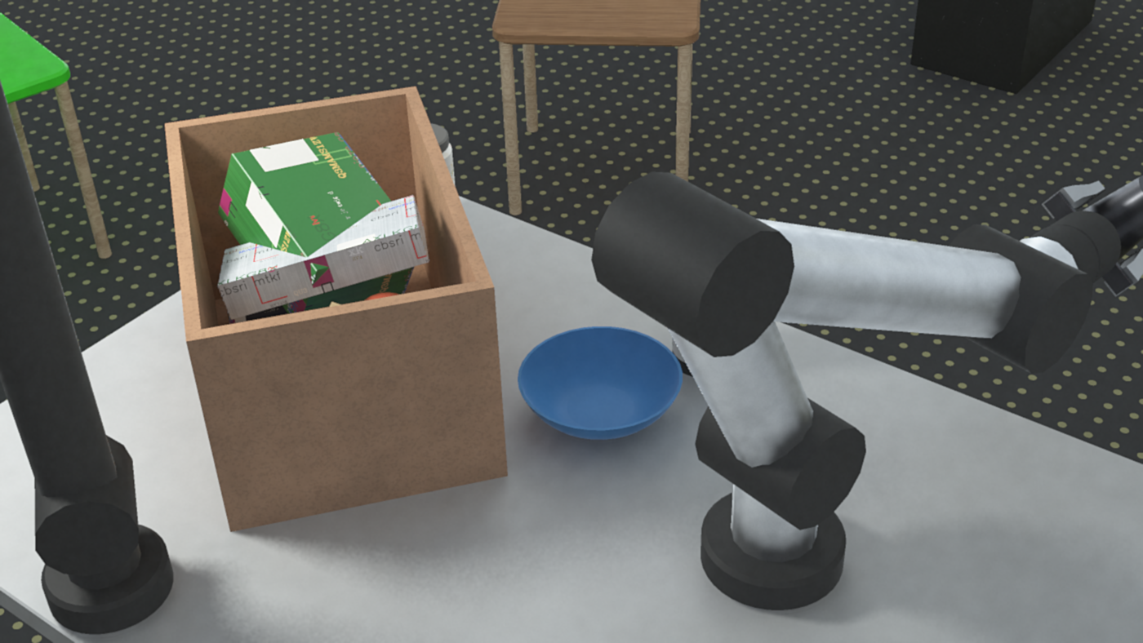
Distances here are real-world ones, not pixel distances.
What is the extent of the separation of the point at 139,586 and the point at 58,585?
7.0 cm

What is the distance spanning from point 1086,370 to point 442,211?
6.140 feet

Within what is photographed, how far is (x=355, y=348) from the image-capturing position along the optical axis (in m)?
1.268

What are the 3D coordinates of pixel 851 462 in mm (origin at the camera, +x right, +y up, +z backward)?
(228, -115, -1209)

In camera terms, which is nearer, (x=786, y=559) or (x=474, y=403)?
(x=786, y=559)

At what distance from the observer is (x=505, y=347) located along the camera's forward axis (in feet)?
5.118

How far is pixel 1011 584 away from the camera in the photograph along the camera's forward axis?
4.184 ft

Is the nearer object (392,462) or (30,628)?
(392,462)

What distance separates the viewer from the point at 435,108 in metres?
3.811

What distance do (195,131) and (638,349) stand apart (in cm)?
50.4

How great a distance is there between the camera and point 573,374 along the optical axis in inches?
59.21

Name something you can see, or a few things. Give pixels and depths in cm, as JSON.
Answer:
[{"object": "bowl", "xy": [600, 381], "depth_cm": 150.3}]

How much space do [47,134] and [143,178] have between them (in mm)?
373

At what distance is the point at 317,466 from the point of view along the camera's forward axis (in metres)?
1.334

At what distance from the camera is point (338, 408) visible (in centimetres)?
130.1

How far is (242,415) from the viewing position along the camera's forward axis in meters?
1.279

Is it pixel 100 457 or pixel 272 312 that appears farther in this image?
pixel 272 312

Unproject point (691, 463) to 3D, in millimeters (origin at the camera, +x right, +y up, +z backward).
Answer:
(114, -135, -1409)
